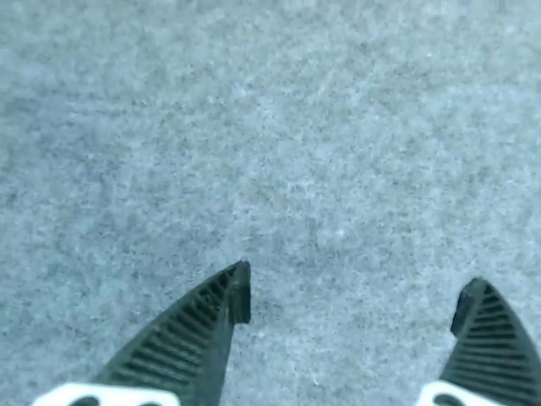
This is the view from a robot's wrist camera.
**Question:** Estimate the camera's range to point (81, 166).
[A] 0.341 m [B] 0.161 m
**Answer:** B

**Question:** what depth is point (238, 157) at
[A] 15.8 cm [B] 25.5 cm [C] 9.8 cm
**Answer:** A

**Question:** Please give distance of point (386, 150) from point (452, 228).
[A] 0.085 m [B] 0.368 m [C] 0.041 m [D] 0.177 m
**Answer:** C

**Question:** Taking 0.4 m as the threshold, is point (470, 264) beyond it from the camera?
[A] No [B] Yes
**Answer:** A

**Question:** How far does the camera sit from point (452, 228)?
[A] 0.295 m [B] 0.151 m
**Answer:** B

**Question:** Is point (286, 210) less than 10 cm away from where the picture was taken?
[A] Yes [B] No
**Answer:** B

